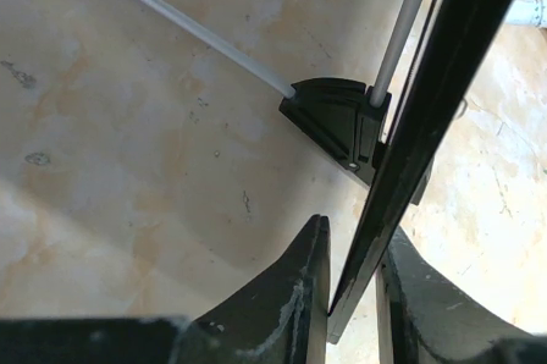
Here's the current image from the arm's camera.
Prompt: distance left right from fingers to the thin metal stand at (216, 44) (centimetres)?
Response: 5.2 cm to the left

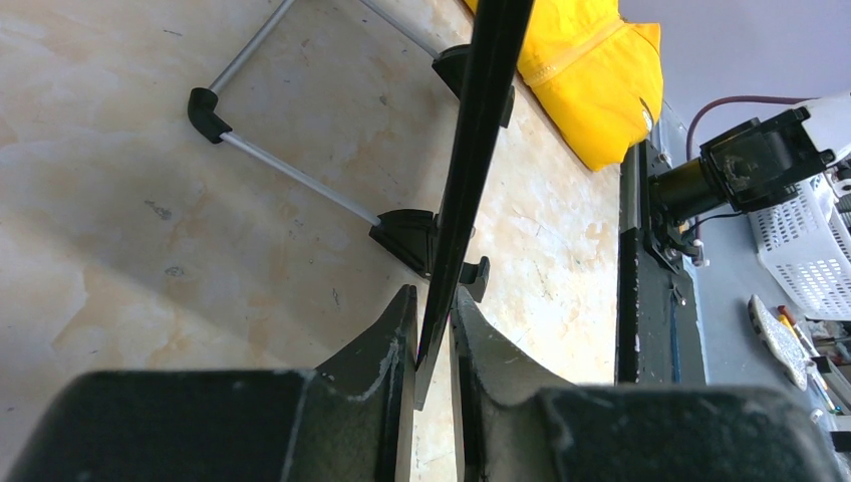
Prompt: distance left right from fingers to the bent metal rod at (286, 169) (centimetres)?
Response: 7.1 cm to the left

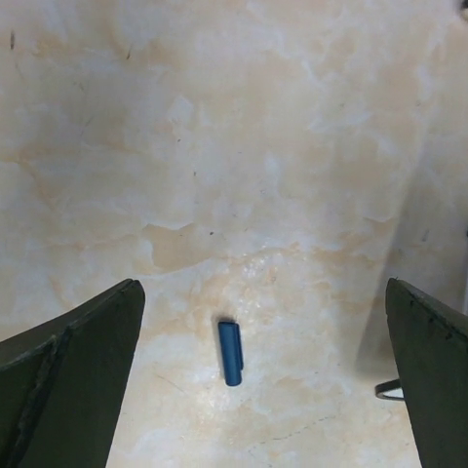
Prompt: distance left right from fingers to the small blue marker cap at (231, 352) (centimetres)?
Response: 1.9 cm to the left

